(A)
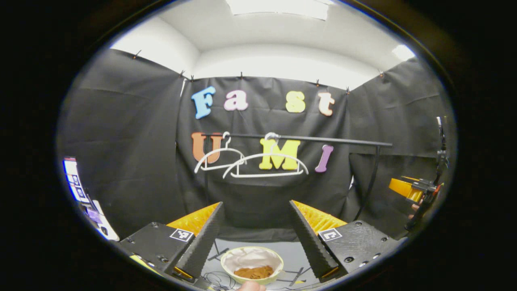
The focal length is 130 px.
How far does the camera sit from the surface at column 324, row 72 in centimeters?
120.8 centimetres.
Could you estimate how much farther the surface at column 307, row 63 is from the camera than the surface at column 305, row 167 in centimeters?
32.0 centimetres.
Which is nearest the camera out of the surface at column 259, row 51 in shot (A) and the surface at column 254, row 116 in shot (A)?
The surface at column 254, row 116 in shot (A).
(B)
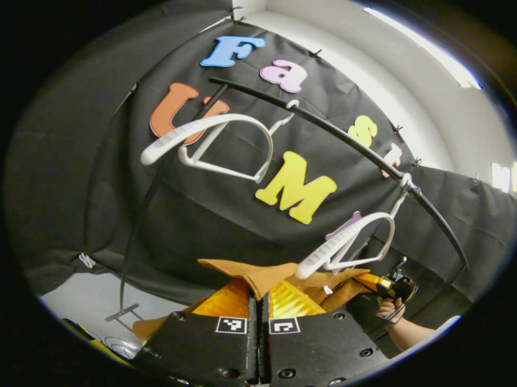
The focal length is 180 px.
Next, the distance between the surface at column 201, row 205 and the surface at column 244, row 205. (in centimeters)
17.5 centimetres.
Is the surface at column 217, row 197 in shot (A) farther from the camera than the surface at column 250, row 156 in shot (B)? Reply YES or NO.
YES.
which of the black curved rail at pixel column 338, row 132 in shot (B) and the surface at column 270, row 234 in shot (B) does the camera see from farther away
The surface at column 270, row 234 in shot (B).
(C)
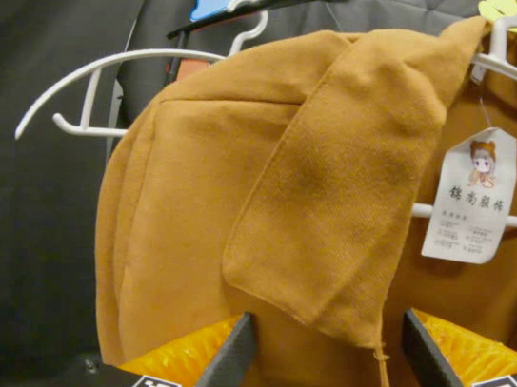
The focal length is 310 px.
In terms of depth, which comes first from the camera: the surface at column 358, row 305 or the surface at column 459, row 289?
The surface at column 358, row 305.
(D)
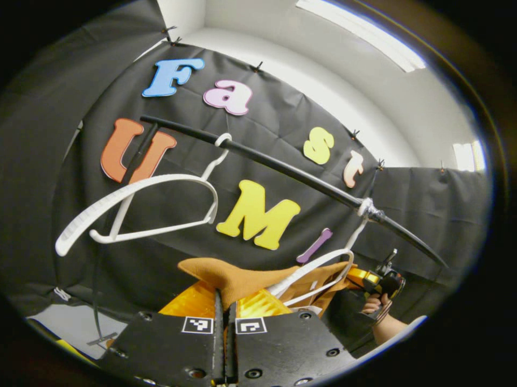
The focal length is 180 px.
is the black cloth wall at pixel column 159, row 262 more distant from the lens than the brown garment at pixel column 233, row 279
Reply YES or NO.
YES.
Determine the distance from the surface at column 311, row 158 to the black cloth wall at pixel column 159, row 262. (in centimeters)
87.1 centimetres.
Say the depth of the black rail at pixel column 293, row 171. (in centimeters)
21.5 centimetres.
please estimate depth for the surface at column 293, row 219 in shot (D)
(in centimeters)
78.7 centimetres.
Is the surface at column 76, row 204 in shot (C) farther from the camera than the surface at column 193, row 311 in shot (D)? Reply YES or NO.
YES.
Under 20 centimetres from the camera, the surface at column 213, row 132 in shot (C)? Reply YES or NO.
YES.
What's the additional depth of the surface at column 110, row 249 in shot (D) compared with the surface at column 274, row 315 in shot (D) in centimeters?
41.3 centimetres.
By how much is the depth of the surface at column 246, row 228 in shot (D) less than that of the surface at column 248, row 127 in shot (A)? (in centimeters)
31.0 centimetres.
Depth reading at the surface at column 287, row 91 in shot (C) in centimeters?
10.8 centimetres.
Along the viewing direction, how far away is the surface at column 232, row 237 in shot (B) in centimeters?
72.9 centimetres.
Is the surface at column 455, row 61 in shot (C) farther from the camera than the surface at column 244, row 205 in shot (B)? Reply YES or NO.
NO.
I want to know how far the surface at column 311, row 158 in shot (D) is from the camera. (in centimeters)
80.9 centimetres.
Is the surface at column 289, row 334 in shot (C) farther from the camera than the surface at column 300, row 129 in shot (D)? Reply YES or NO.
NO.
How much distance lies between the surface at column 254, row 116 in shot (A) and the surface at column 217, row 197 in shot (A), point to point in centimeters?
83.1 centimetres.
